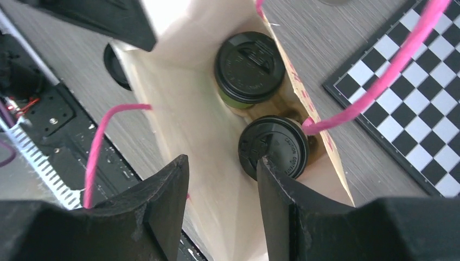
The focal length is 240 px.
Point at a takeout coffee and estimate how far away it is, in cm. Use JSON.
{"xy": [249, 69], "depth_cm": 26.6}
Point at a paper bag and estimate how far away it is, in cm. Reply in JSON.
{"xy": [198, 32], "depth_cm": 22.1}
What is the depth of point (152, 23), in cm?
18.5
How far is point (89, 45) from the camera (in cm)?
43.7
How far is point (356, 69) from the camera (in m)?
0.42
